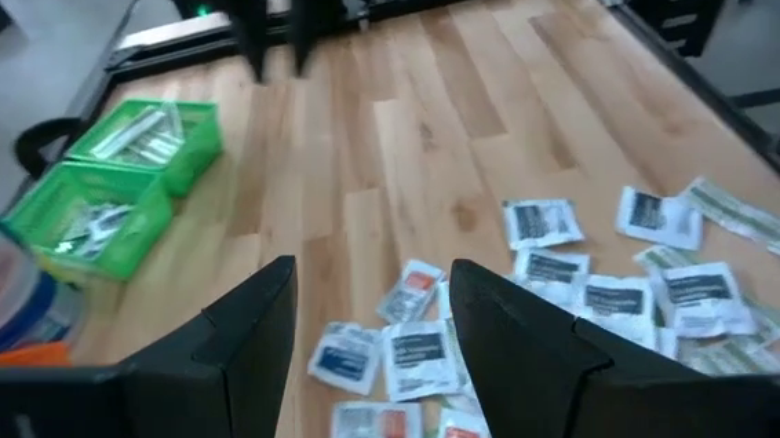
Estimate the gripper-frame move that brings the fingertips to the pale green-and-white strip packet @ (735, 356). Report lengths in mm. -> right: 238, down: 129, forward: 134
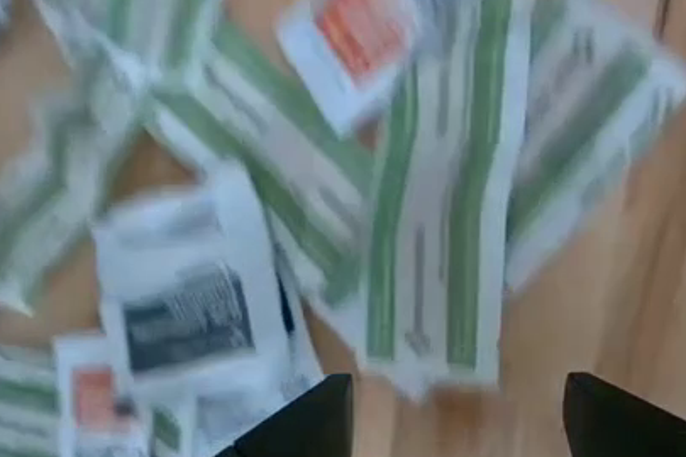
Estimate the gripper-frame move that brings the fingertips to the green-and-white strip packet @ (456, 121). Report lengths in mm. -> left: 0, up: 50, forward: 35
